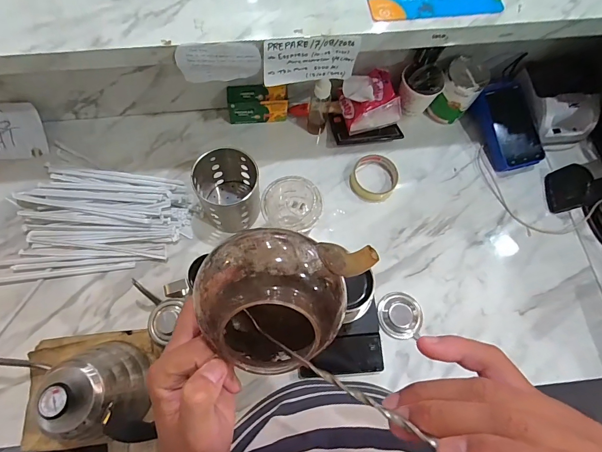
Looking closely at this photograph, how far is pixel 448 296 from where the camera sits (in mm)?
608

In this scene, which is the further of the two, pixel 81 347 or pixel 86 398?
pixel 81 347

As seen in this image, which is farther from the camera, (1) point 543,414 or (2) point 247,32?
(2) point 247,32

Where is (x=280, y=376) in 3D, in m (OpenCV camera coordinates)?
(-0.034, 0.239, 0.555)

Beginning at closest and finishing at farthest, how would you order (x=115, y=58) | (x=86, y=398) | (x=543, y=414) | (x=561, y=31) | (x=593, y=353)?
1. (x=543, y=414)
2. (x=86, y=398)
3. (x=115, y=58)
4. (x=561, y=31)
5. (x=593, y=353)

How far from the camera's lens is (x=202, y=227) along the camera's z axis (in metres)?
0.620

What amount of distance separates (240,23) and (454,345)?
44.8 centimetres

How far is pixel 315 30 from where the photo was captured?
45.5 centimetres

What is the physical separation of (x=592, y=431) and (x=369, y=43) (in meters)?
0.461

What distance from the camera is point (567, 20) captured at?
1.632 feet

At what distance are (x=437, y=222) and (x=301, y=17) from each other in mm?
410

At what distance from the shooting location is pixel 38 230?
572 millimetres

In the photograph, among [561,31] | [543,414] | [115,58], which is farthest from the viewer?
[561,31]

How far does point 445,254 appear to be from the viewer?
634mm

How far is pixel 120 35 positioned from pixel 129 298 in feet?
1.293

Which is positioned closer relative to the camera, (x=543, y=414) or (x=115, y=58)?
(x=543, y=414)

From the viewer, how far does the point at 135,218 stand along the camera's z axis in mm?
577

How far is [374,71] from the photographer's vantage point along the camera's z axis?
2.152 feet

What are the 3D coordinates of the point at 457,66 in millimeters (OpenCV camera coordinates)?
(277, -285, 650)

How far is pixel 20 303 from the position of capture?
0.545 m

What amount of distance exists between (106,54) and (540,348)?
2.537 ft

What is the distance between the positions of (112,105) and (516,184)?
778mm

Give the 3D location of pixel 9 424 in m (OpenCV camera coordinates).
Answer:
(-0.445, 0.302, 0.501)
